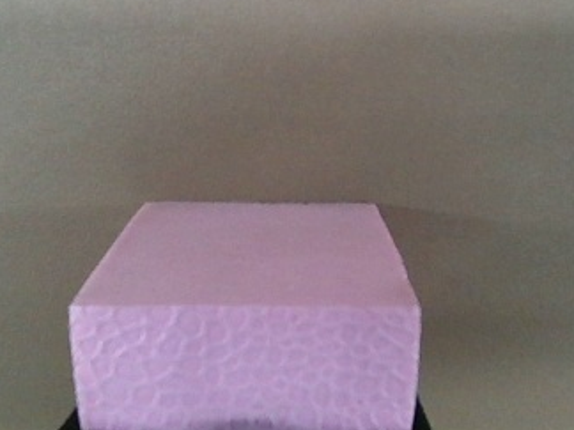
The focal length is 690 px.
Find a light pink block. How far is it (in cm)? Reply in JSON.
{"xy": [245, 335], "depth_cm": 11.4}
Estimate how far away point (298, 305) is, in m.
0.11
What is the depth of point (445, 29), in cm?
15.9
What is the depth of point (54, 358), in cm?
18.5
